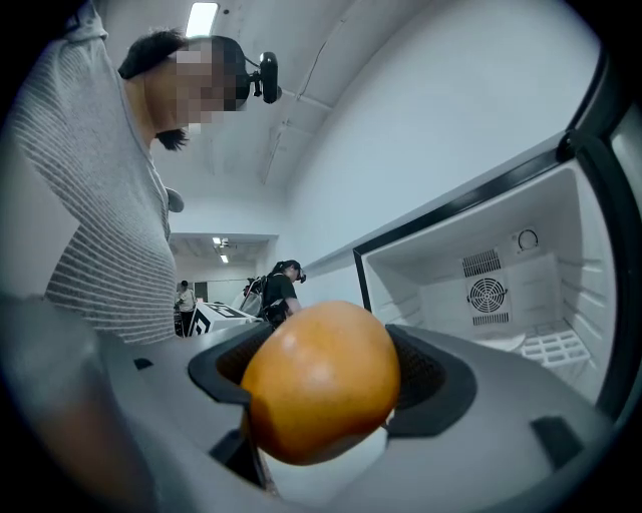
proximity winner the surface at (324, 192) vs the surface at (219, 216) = The surface at (324, 192)
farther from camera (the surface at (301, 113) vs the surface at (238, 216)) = The surface at (238, 216)
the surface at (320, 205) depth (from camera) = 1.7 m
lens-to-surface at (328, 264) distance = 1.8 m
